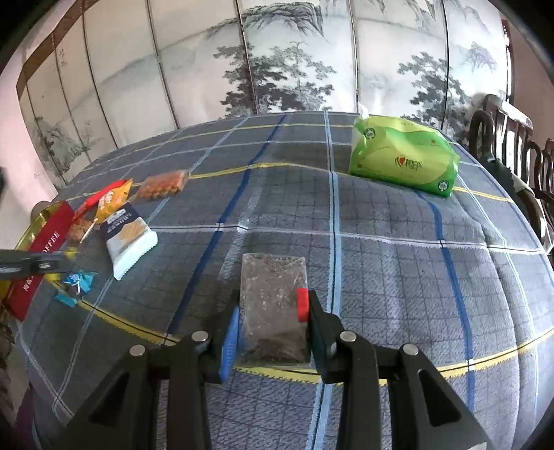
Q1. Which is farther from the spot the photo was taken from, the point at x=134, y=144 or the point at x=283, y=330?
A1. point at x=134, y=144

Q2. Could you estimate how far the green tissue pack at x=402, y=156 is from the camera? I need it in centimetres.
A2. 18.4

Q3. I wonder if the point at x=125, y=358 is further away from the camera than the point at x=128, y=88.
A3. no

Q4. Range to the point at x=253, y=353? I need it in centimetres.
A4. 8.9

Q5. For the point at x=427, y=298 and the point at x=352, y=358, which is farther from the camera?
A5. point at x=427, y=298

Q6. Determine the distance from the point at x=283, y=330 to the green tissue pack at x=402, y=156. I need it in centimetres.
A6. 20.7

